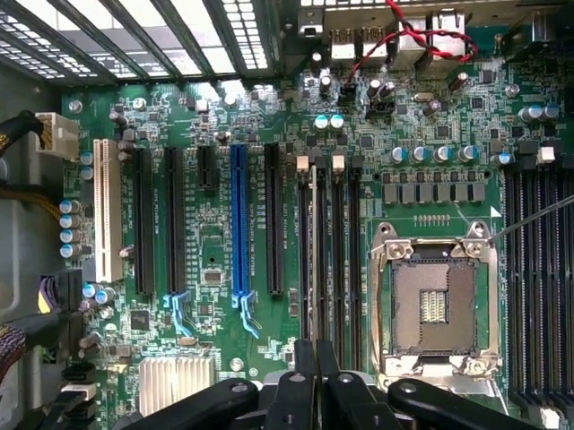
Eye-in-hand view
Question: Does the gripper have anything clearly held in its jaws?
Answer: No, its dark jaws look close together and nothing is plainly held between them.

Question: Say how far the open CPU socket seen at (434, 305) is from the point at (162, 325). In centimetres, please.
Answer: 16.9

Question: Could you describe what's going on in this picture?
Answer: A black gripper reaches in from the bottom edge over a green computer motherboard inside a metal case. The board has a CPU socket in a metal frame, long memory and expansion slots, a silvery finned heatsink and many small components. Bundles of cables come in from the left, and red and black wires run along the top.

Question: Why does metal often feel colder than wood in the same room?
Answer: Metal conducts heat away from your skin faster than wood does.

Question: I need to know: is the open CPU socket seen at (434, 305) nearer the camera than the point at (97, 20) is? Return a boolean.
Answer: False

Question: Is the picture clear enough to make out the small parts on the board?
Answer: Yes, the board is fairly sharp and well lit, with bright light coming through the vents at the top left.

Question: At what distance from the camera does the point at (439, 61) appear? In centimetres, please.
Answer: 18.7

